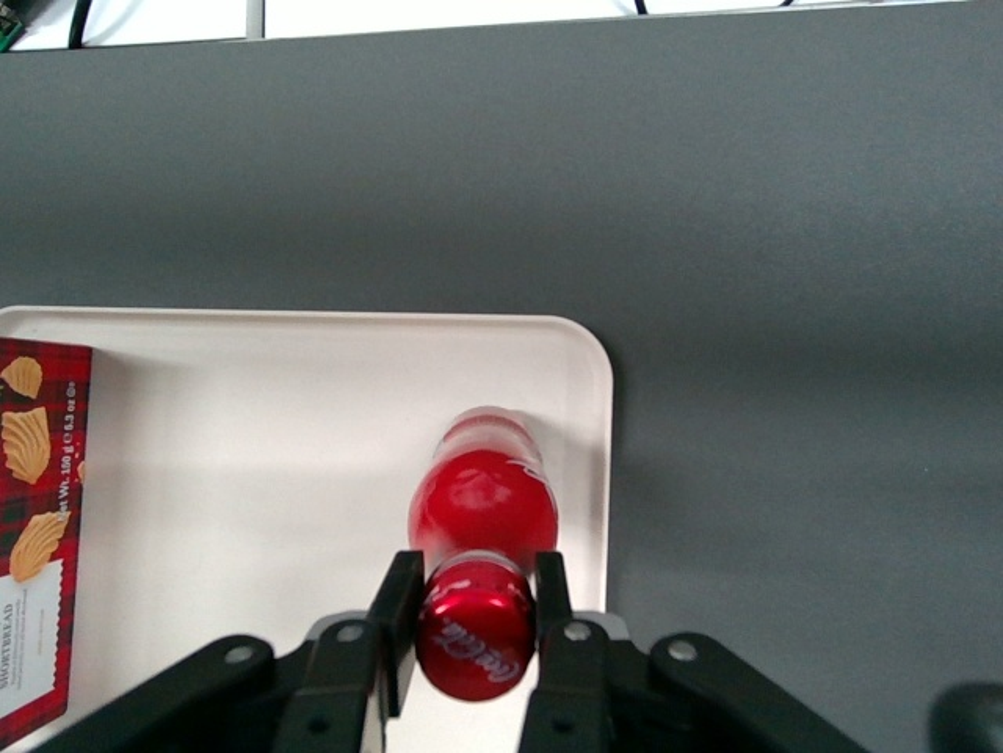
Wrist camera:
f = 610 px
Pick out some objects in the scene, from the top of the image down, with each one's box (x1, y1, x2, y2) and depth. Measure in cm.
1. white tray: [0, 307, 613, 753]; 34.2 cm
2. red cookie box: [0, 337, 92, 748]; 32.1 cm

